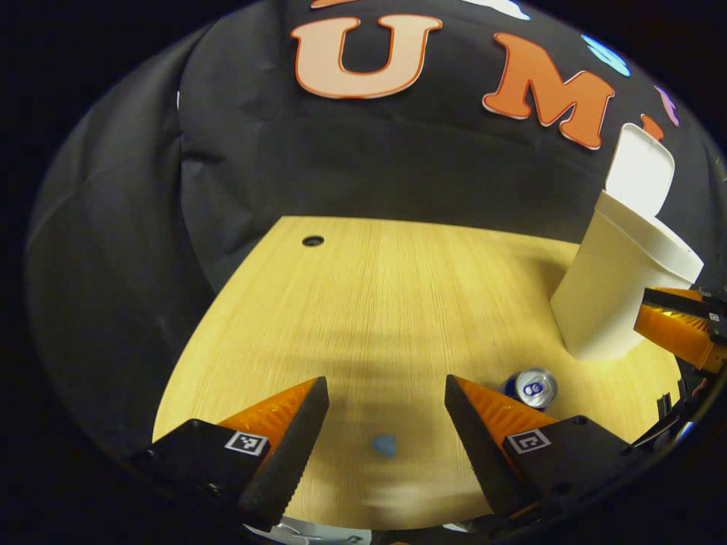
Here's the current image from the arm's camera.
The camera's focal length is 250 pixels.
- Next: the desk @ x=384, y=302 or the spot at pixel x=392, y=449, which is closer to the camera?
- The spot at pixel x=392, y=449 is in front.
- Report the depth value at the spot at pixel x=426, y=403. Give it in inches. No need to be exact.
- 8 inches from the camera.
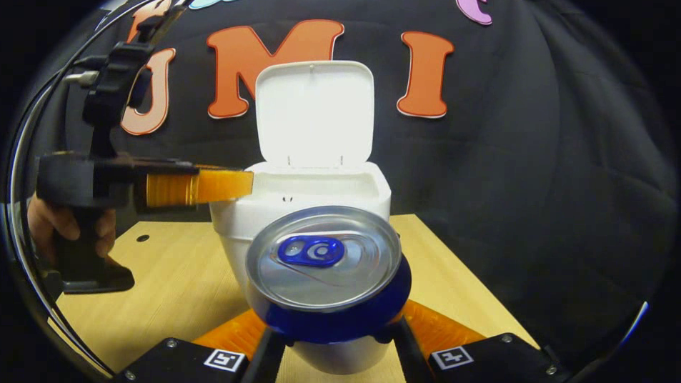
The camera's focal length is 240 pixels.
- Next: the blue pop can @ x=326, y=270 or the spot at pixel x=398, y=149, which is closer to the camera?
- The blue pop can @ x=326, y=270 is in front.
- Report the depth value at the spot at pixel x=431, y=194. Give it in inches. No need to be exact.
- 28 inches from the camera.
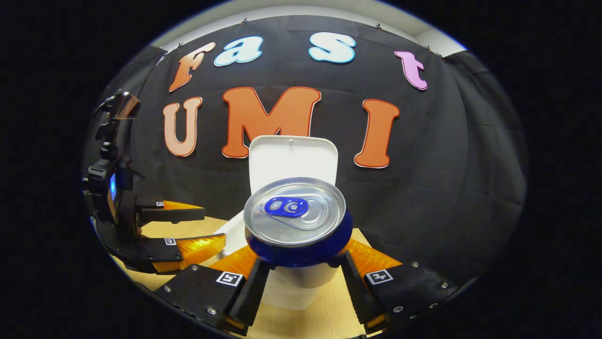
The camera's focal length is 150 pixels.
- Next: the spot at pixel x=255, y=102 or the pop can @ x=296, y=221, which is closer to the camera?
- The pop can @ x=296, y=221 is in front.
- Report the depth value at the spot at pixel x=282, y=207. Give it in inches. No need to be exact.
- 3 inches from the camera.
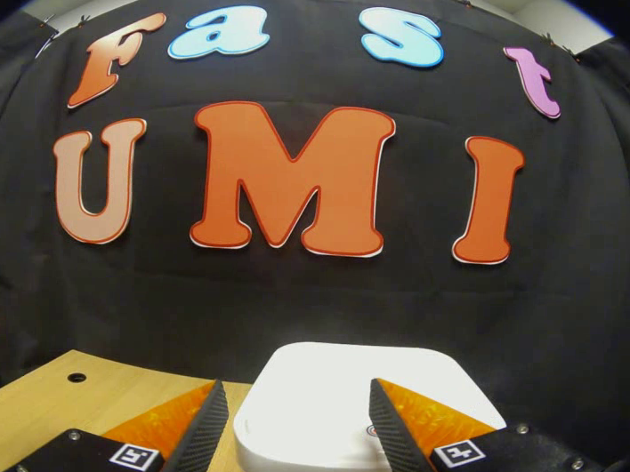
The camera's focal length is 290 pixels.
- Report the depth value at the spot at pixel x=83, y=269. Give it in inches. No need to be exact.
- 20 inches from the camera.
